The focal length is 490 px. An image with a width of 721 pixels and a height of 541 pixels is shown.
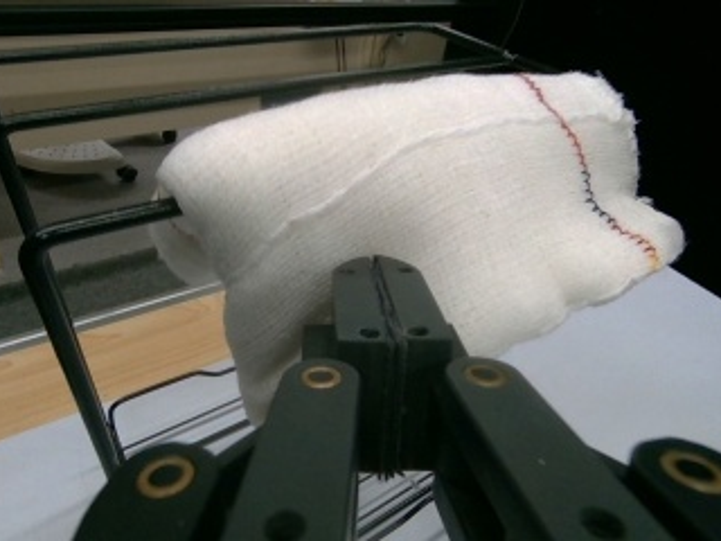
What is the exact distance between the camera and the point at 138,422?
13.31 inches

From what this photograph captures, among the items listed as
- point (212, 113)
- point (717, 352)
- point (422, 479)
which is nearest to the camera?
point (422, 479)

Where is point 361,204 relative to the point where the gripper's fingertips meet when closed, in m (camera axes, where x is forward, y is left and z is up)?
(-0.001, 0.000, 0.023)

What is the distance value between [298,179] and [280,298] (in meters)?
0.03

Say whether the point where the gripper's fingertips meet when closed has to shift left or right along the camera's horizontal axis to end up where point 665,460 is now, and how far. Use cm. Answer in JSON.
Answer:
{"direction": "right", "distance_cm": 3.4}

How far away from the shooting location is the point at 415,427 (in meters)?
0.08

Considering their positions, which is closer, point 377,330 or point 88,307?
point 377,330

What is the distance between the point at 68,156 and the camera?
4.993ft

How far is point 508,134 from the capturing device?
0.455ft

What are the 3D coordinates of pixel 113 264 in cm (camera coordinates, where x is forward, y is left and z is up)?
(135.2, 71.1, 1.6)

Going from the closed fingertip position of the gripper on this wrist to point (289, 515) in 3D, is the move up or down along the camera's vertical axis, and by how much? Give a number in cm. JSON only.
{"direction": "down", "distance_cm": 1.7}

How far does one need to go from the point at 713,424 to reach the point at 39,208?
1.70 meters

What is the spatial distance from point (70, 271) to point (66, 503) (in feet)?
3.94

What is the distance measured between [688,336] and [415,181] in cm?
51.4

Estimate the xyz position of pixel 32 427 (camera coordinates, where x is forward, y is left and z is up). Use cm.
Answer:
(33.8, 24.1, -11.5)

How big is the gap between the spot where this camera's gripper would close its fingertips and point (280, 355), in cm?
2.7

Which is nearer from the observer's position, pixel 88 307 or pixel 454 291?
pixel 454 291

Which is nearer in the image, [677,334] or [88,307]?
[677,334]

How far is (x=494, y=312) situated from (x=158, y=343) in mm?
364

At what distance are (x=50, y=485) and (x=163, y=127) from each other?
1.20 m

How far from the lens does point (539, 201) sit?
144 millimetres

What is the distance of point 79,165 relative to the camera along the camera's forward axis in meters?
1.53

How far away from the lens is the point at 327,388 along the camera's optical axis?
2.63 inches

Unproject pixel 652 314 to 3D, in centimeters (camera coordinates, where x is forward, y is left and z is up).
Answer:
(53.5, -30.3, -4.6)

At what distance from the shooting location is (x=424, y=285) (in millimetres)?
97

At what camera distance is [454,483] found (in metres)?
0.07

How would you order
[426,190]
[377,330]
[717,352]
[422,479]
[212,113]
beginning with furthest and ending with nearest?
[212,113], [717,352], [422,479], [426,190], [377,330]
